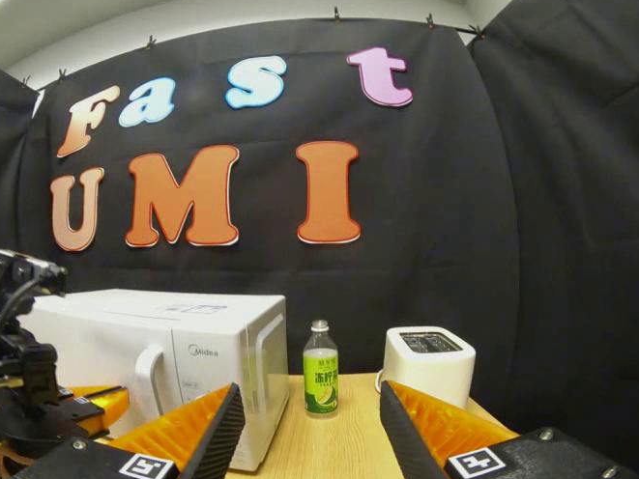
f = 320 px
Question: I want to know how far the microwave at (x=188, y=349) is from the camera. Tell me briefly.
Answer: About 28.7 cm.

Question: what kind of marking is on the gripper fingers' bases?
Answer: black and white square fiducial-style tags

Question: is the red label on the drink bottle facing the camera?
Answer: The label facing the camera is green, not red.

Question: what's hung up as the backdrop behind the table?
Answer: black fabric

